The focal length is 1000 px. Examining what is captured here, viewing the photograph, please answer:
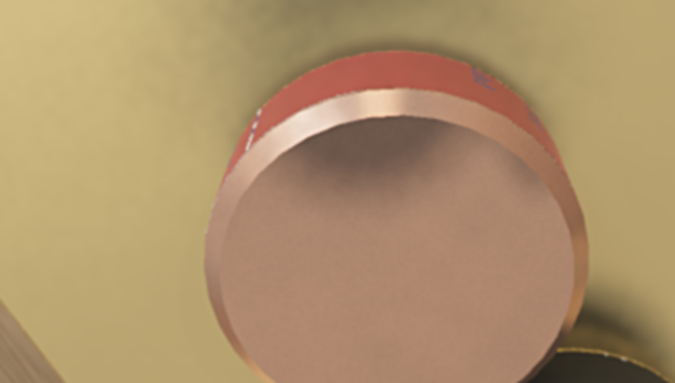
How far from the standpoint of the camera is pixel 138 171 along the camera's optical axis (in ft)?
0.813

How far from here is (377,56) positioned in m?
0.225

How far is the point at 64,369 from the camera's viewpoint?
27.3 centimetres

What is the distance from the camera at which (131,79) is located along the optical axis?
0.781 feet

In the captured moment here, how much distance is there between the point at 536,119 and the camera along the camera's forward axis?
0.227 meters

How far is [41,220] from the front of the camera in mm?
254

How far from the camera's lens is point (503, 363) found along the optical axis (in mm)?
225

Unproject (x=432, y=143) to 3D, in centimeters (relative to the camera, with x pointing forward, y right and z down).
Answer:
(20.3, 1.9, -1.0)

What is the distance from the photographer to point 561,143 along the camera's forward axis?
0.239m
